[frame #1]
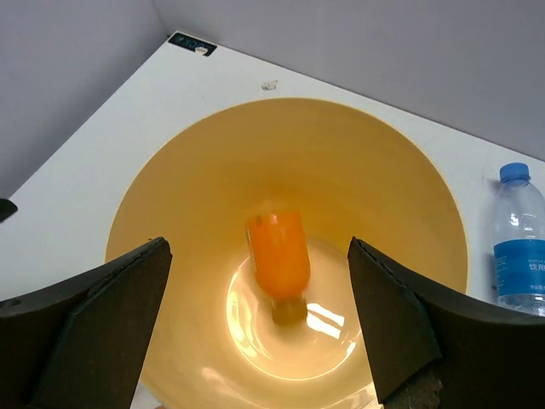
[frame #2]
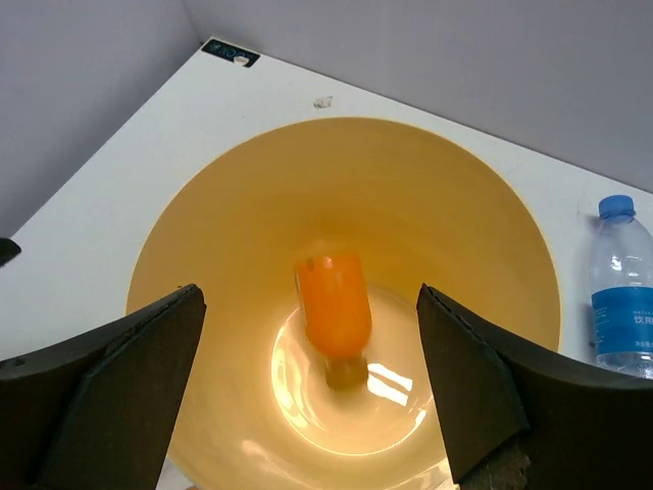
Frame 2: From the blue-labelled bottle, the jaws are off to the left as seen in the photo.
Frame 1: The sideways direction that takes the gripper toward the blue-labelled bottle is right.
